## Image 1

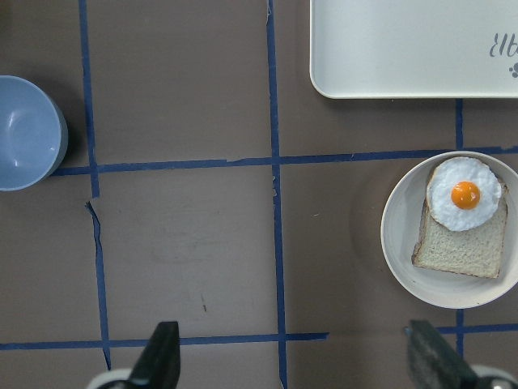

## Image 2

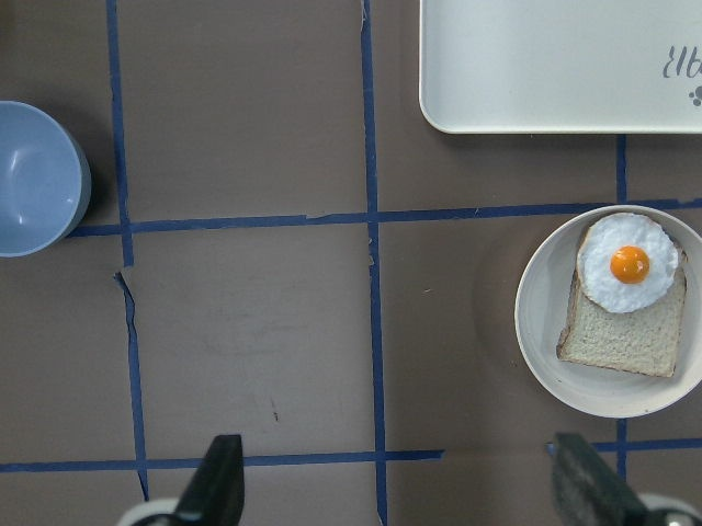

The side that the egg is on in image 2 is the right.
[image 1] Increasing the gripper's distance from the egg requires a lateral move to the left.
